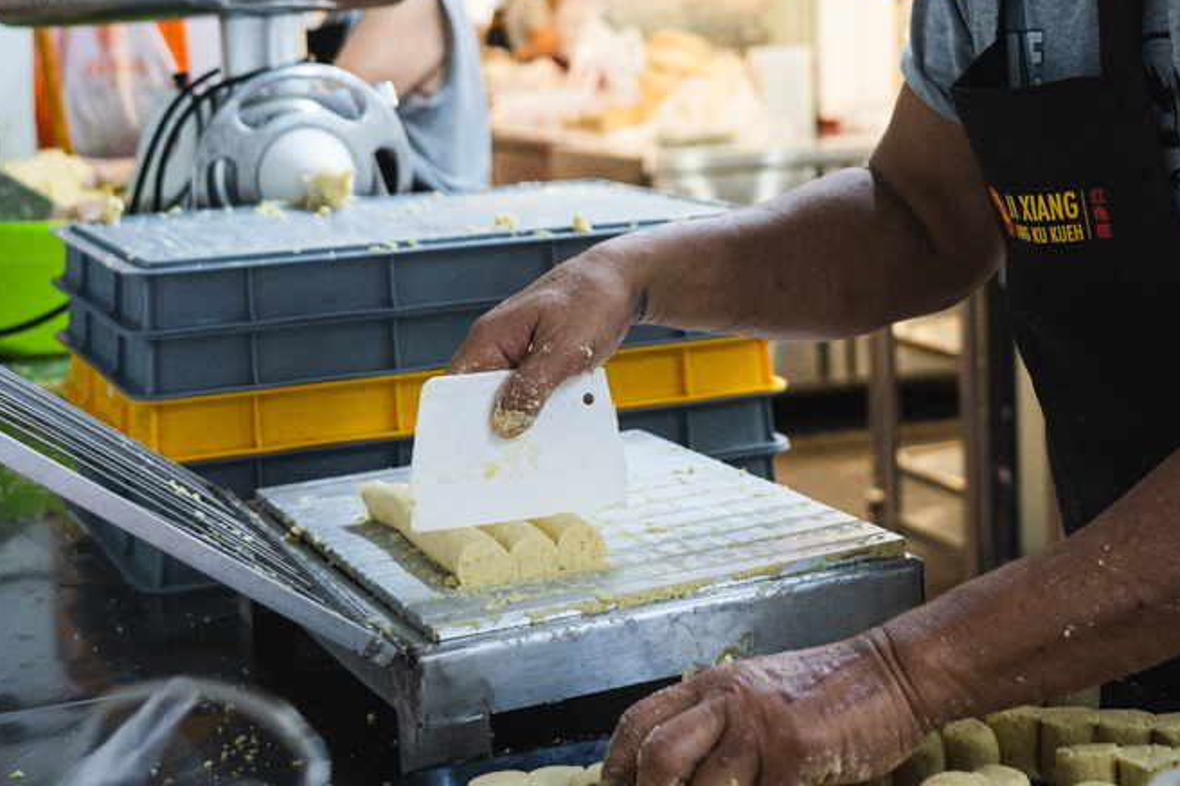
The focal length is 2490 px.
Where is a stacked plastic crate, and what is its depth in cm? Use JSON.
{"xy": [357, 331], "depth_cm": 202.0}
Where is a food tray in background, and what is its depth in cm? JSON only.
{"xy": [391, 403], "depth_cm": 203.5}
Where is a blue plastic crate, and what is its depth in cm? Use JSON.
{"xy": [400, 454], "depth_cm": 204.2}
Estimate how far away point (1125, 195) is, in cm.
172.6
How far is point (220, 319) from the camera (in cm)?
197.8
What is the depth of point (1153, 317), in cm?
173.7
